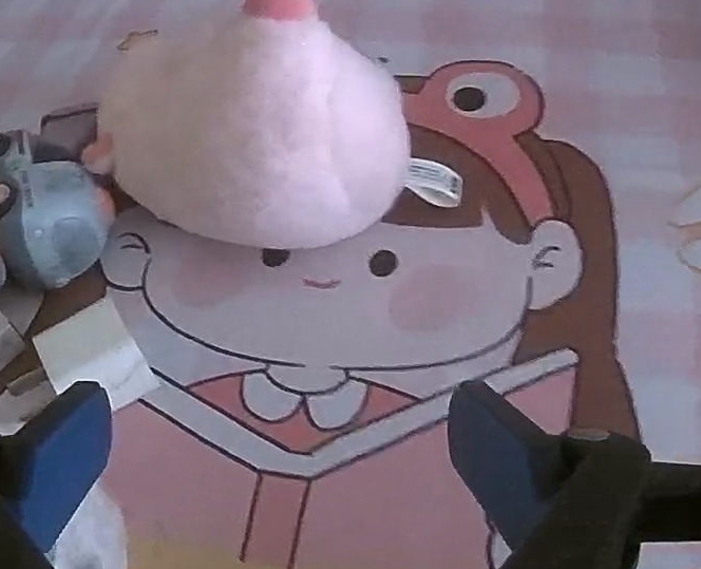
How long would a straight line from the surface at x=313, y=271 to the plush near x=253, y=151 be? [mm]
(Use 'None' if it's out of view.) about 60 millimetres
